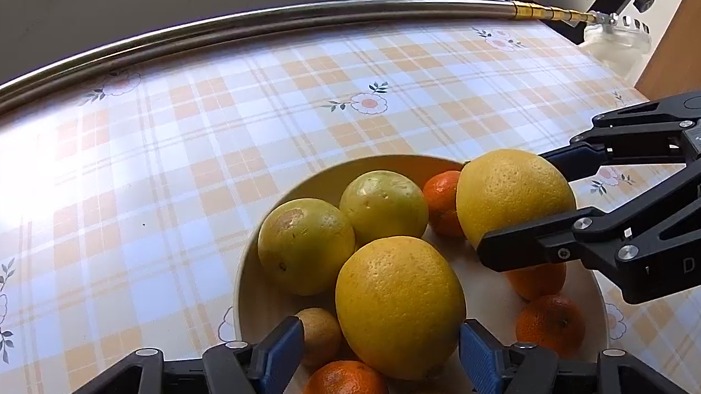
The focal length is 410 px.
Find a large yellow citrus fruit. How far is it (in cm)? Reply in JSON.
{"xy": [400, 304], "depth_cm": 15.1}
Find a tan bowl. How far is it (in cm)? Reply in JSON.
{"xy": [263, 304], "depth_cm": 18.5}
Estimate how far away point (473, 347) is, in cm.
12.5
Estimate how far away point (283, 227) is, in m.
0.183
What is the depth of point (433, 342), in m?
0.150
